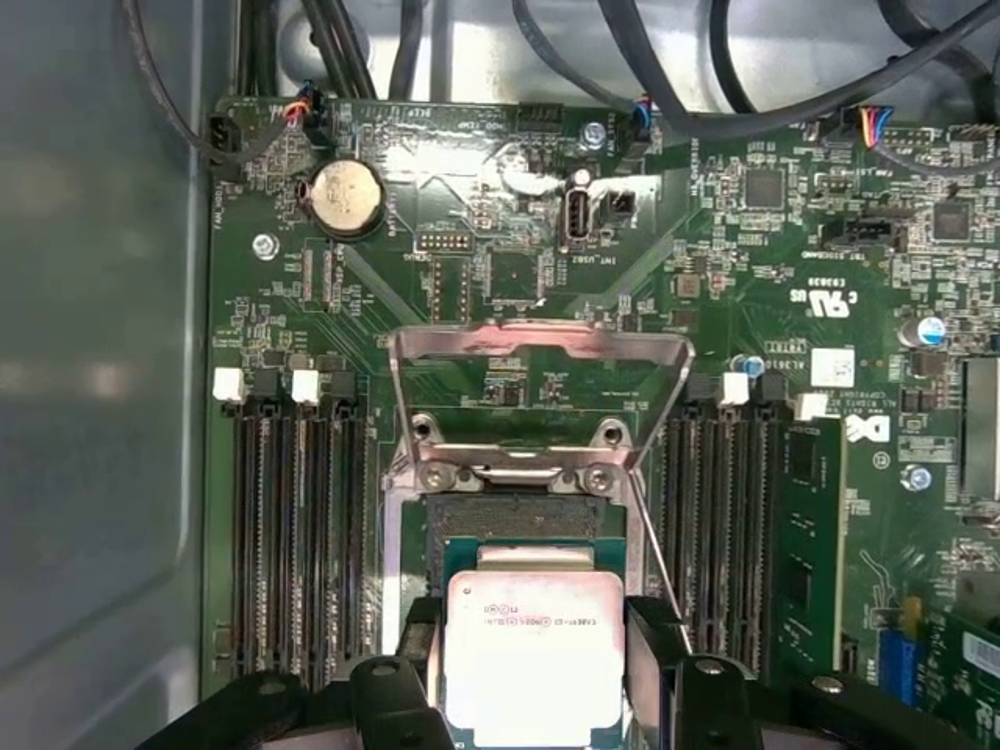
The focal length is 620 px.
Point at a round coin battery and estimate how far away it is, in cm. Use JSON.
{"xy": [344, 197], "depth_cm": 17.7}
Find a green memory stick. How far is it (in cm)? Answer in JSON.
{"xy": [813, 517], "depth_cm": 16.4}
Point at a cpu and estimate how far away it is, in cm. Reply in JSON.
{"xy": [533, 649], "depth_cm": 14.5}
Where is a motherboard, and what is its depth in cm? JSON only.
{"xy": [469, 252], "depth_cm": 18.4}
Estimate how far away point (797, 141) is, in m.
0.187
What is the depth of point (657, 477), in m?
0.185
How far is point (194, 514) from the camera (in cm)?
17.8
